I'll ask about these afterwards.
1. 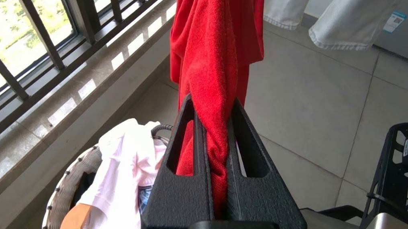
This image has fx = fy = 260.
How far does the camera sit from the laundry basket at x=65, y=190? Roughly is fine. around 59cm
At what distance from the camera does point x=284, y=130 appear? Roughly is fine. around 111cm
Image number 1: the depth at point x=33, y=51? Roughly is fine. around 69cm
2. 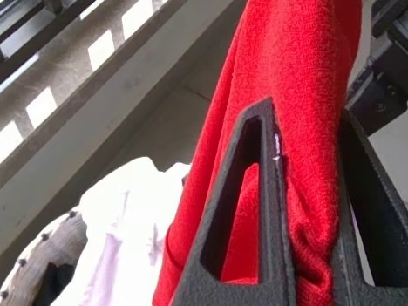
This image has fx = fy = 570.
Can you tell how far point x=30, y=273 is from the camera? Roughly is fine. around 71cm
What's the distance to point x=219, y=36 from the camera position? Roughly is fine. around 128cm
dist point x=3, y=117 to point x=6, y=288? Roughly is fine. around 31cm
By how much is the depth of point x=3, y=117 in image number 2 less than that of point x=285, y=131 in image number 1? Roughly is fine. 22cm
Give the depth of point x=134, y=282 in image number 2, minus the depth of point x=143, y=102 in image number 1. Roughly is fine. -37cm
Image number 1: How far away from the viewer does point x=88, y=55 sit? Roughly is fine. around 79cm
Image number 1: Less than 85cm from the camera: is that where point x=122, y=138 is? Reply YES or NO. YES
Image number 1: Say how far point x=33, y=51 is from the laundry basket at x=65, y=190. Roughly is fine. around 40cm
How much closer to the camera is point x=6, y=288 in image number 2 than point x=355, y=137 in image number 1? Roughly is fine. 45cm
